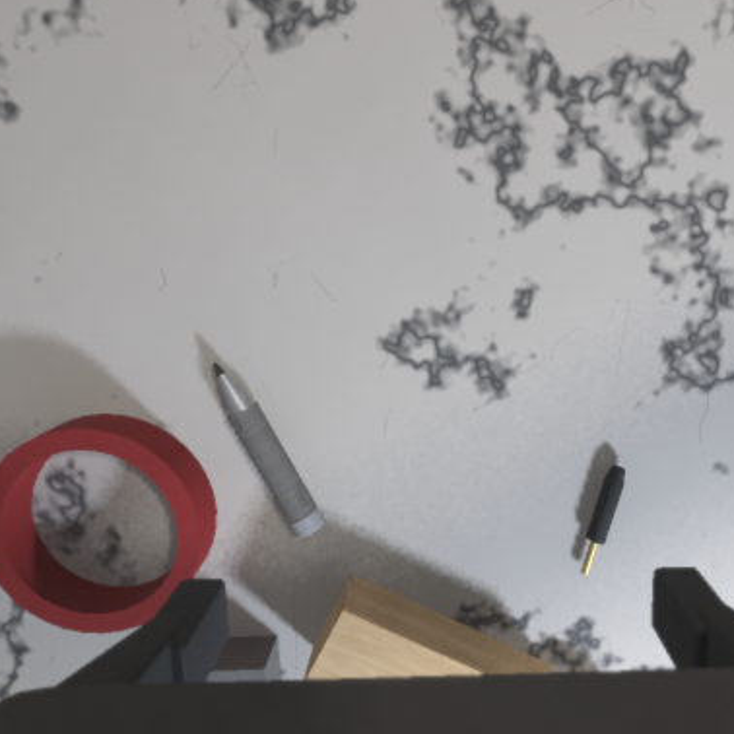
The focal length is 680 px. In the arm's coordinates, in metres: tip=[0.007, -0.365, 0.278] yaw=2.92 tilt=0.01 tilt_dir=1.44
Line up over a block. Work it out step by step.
Block: pixel (404, 641)
Where the gripper would land: (436, 378)
Gap right in the image ≈ -0.016 m
Gap up in the image ≈ -0.111 m
Image right, in the arm's axes = (cos(yaw), sin(yaw)) = (cos(2.92), sin(2.92)) = (-0.976, 0.220)
Image up, in the arm's axes = (-sin(yaw), cos(yaw)) = (-0.220, -0.976)
Move = gap right × image right + gap up × image up = -0.016 × (-0.976, 0.220) + (-0.111) × (-0.220, -0.976) = (0.040, 0.105) m
Goal = tip + move = (0.007, -0.365) + (0.040, 0.105) = (0.047, -0.260) m
Length of the move = √(0.040² + 0.105²) = 0.112 m
Lined up before moving (within 0.02 m)? 0.112 ≥ 0.02, so no
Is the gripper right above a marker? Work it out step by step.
Marker: pixel (268, 457)
Where the gripper would land: (436, 378)
Gap right in the image ≈ -0.075 m
Gap up in the image ≈ -0.031 m
Image right, in the arm's axes = (cos(yaw), sin(yaw)) = (cos(2.92), sin(2.92)) = (-0.976, 0.220)
Image up, in the arm's axes = (-sin(yaw), cos(yaw)) = (-0.220, -0.976)
Move = gap right × image right + gap up × image up = -0.075 × (-0.976, 0.220) + (-0.031) × (-0.220, -0.976) = (0.080, 0.014) m
Goal = tip + move = (0.007, -0.365) + (0.080, 0.014) = (0.087, -0.351) m
Length of the move = √(0.080² + 0.014²) = 0.081 m
Lined up (within 0.02 m)? 0.081 ≥ 0.02, so no
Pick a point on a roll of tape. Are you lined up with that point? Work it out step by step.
Roll of tape: pixel (53, 579)
Where the gripper would land: (436, 378)
Gap right in the image ≈ -0.178 m
Gap up in the image ≈ -0.089 m
Image right, in the arm's axes = (cos(yaw), sin(yaw)) = (cos(2.92), sin(2.92)) = (-0.976, 0.220)
Image up, in the arm's axes = (-sin(yaw), cos(yaw)) = (-0.220, -0.976)
Move = gap right × image right + gap up × image up = -0.178 × (-0.976, 0.220) + (-0.089) × (-0.220, -0.976) = (0.193, 0.048) m
Goal = tip + move = (0.007, -0.365) + (0.193, 0.048) = (0.200, -0.317) m
Length of the move = √(0.193² + 0.048²) = 0.199 m
Lined up (within 0.02 m)? 0.199 ≥ 0.02, so no
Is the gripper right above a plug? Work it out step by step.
Plug: pixel (602, 513)
Where the gripper would land: (436, 378)
Gap right in the image ≈ 0.076 m
Gap up in the image ≈ -0.063 m
Image right, in the arm's axes = (cos(yaw), sin(yaw)) = (cos(2.92), sin(2.92)) = (-0.976, 0.220)
Image up, in the arm's axes = (-sin(yaw), cos(yaw)) = (-0.220, -0.976)
Move = gap right × image right + gap up × image up = 0.076 × (-0.976, 0.220) + (-0.063) × (-0.220, -0.976) = (-0.060, 0.078) m
Goal = tip + move = (0.007, -0.365) + (-0.060, 0.078) = (-0.053, -0.287) m
Length of the move = √((-0.060)² + 0.078²) = 0.098 m
Lined up (within 0.02 m)? 0.098 ≥ 0.02, so no
